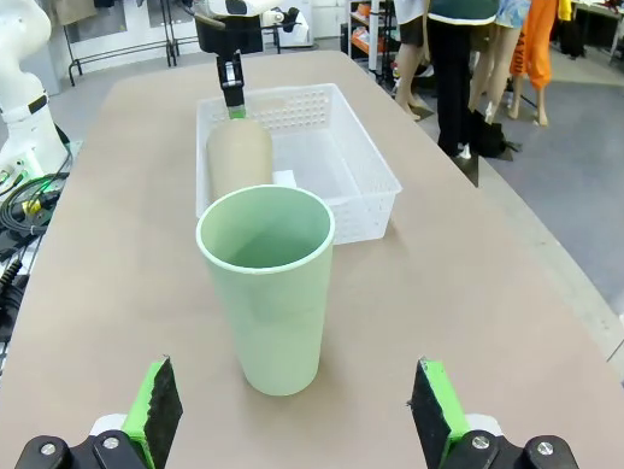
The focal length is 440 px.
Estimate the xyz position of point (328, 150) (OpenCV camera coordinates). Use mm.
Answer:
(25, -129, 660)

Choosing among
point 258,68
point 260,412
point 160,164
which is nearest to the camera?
point 260,412

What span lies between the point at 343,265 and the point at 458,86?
1899 millimetres

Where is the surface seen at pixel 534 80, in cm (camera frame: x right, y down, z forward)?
(150.1, -103.8, 256.2)

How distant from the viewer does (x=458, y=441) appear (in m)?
0.090

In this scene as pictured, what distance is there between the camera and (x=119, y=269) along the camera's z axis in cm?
46.7

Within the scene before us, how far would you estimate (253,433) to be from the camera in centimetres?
32.2

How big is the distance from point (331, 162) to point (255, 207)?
347 mm

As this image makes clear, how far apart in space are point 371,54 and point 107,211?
9.660ft

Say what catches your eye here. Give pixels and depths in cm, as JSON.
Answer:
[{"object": "upright green cup", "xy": [268, 288], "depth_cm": 24.8}]

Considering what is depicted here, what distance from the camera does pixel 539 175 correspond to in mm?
2194

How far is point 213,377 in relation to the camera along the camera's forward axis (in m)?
0.363

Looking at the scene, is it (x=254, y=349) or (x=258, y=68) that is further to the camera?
(x=258, y=68)

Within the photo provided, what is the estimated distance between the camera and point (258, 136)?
1.660 ft

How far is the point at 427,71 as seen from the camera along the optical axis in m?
2.965

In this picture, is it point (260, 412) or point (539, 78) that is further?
point (539, 78)

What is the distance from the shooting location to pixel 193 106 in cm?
81.5

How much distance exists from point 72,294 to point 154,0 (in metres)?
3.980
